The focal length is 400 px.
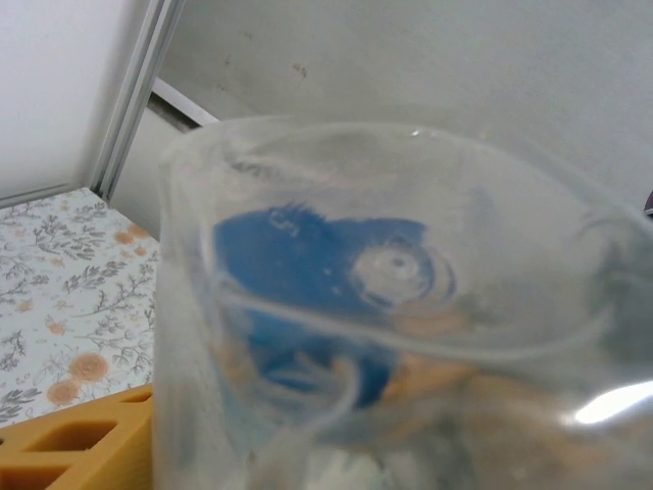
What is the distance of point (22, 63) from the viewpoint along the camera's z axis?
0.541 m

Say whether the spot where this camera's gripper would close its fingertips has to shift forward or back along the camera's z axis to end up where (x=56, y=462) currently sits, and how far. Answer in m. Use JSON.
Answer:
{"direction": "back", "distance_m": 0.035}

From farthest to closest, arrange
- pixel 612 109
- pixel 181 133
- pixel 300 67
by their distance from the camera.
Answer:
pixel 181 133
pixel 300 67
pixel 612 109

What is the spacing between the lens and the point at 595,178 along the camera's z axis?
0.579 meters

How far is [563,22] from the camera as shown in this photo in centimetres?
52.9

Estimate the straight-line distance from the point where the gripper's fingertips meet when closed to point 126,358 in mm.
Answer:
495

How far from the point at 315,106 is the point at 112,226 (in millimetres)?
397

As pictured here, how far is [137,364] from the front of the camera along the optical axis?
50.8 cm

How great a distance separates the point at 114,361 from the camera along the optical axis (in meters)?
0.495

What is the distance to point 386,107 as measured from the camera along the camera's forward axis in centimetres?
63.3

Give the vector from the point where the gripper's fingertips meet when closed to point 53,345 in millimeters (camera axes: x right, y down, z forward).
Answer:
(-319, 83, 376)

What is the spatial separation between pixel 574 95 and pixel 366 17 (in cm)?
31.7

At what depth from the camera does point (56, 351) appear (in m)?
0.465

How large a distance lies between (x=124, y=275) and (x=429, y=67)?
55.4 cm

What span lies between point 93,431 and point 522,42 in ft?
2.149

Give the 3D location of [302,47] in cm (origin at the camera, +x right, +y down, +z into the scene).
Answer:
(-3.1, -31.5, 63.8)

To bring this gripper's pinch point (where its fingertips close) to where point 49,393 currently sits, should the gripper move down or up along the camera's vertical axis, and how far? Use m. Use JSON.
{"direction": "down", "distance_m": 0.125}

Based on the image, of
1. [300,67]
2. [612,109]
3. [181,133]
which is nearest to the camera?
[612,109]

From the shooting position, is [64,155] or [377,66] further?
[64,155]

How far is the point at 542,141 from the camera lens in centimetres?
58.5

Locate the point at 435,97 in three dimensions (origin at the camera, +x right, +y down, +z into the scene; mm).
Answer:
(171, -224, 606)

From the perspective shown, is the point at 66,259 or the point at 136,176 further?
the point at 136,176

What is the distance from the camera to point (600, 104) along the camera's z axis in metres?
0.549

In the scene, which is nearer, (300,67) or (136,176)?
(300,67)

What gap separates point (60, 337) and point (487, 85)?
662 mm

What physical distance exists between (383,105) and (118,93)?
456 millimetres

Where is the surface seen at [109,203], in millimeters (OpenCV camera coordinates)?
(-415, -81, 780)
